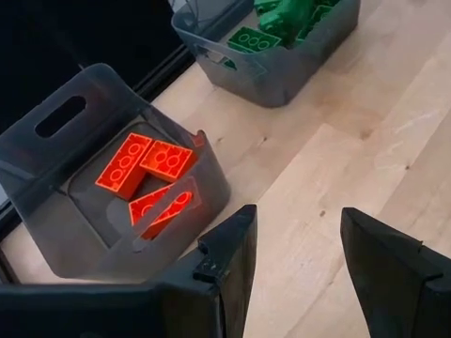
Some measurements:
Which way should you move, and how far in each direction, so you point directly at the small green block seen at <250, 40>? Answer: Slide 3.4 cm left and 7.9 cm up.
Say whether the orange block seen at <122, 175> is less than 10 cm from the pincer tips. Answer: no
Camera distance of the small green block seen at <250, 40>? Answer: It's about 35.4 cm away.
